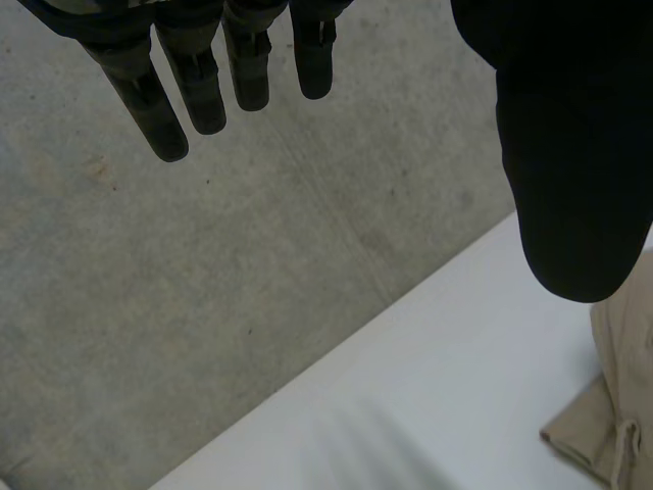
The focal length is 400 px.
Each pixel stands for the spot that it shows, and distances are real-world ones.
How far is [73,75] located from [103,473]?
54.3cm

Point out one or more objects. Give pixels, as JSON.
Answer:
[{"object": "shorts", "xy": [622, 408]}, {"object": "drawstring", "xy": [625, 449]}]

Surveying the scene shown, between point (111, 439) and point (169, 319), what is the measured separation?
0.607 ft

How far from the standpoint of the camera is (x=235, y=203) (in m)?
0.586

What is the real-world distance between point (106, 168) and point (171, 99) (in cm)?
13.0

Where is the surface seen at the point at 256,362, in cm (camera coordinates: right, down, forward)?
(-10.7, 17.3, 60.5)

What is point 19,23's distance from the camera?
0.499m

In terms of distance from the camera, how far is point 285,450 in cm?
49.2

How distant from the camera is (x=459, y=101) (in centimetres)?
67.9

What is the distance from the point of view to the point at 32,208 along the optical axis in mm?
516

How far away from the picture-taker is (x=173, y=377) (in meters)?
0.574

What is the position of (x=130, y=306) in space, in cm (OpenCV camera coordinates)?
(-27.4, 8.1, 55.4)

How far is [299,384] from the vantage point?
599mm

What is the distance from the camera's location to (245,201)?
0.590m

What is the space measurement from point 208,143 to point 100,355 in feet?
1.086
